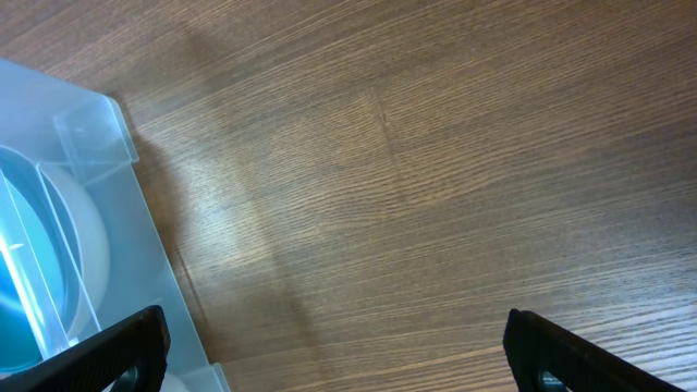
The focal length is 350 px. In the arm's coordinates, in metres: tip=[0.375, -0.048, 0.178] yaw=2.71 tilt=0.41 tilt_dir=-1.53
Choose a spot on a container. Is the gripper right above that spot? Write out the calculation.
Container: pixel (85, 270)
Where the gripper would land: (393, 224)
Error right in the image ~ -0.201 m
Error up in the image ~ -0.027 m
Image right, in the arm's axes = (cos(yaw), sin(yaw)) = (cos(2.71), sin(2.71)) = (-0.908, 0.418)
Image up, in the arm's axes = (-sin(yaw), cos(yaw)) = (-0.418, -0.908)
Move = error right * image right + error up * image up = -0.201 * (-0.908, 0.418) + (-0.027) * (-0.418, -0.908) = (0.194, -0.060) m
New position = tip + move = (0.375, -0.048) + (0.194, -0.060) = (0.569, -0.108) m
Length of the move = sqrt(0.194**2 + (-0.060)**2) = 0.203 m
Lined up (within 0.02 m)? 0.203 >= 0.02, so no
